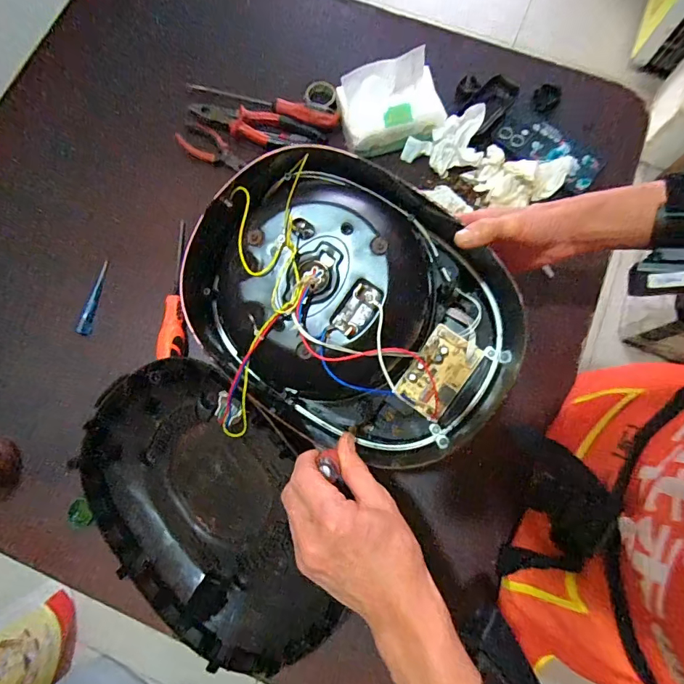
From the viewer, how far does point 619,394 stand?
441mm

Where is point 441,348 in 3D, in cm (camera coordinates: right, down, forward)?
(11.1, 0.8, 48.2)

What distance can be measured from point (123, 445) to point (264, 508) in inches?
7.59

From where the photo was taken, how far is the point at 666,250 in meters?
0.396

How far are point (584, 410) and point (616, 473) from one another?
0.107m

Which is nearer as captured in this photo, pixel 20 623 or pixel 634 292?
pixel 634 292

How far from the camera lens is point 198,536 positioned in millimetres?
523

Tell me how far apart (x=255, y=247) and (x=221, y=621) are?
42.2 cm

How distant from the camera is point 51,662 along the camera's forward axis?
1.064 m

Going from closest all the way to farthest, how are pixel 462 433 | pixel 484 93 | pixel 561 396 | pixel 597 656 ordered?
pixel 597 656
pixel 462 433
pixel 561 396
pixel 484 93

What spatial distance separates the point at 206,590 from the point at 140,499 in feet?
0.444

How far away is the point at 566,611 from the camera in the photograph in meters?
0.401

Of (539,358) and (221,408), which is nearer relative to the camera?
(221,408)

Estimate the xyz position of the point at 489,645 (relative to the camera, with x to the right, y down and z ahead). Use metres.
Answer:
(0.110, 0.225, 0.318)

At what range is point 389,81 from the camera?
59.0 cm

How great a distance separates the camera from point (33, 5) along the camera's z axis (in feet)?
3.664

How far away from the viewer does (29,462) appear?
22.06 inches

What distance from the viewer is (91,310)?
599 mm

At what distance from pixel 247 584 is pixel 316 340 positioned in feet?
1.050

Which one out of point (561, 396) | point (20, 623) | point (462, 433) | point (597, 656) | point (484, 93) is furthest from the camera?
point (20, 623)

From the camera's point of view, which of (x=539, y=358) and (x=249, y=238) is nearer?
(x=249, y=238)

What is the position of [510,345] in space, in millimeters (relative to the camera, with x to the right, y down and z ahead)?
(199, 5, 506)

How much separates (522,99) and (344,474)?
2.058 ft
